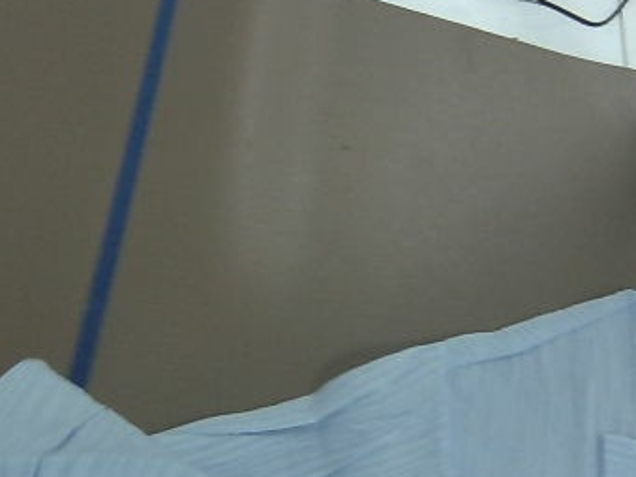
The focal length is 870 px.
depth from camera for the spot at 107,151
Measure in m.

0.459 m

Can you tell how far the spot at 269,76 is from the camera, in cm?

51.5 cm

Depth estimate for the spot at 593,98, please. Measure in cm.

59.8 cm

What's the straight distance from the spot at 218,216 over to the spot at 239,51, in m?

0.112 m

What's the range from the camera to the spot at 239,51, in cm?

51.5 cm

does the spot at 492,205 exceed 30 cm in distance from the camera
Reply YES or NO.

YES

